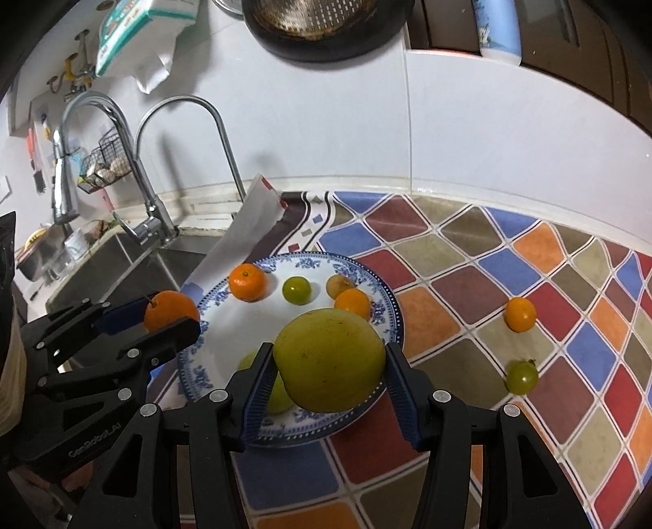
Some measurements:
What's the length of the vector from the blue-patterned plate at column 234, row 326 to the green fruit at column 297, row 291, in cm? Answer in a sentence. The blue-patterned plate at column 234, row 326 and the green fruit at column 297, row 291 sit about 7.6 centimeters from each other.
Would a 1.8 centimeters slot accommodate the green fruit at column 297, row 291 widthwise? (Y/N) N
How wide must the gripper open to fit around the big yellow-green fruit at column 329, row 355, in cm? Answer in a sentence. The width across the big yellow-green fruit at column 329, row 355 works out to 4.4 centimeters.
Distance from camera: which is greater, the big yellow-green fruit at column 329, row 355 or the green fruit at column 297, row 291? Answer in a sentence. Of the big yellow-green fruit at column 329, row 355 and the green fruit at column 297, row 291, the more remote from the camera is the green fruit.
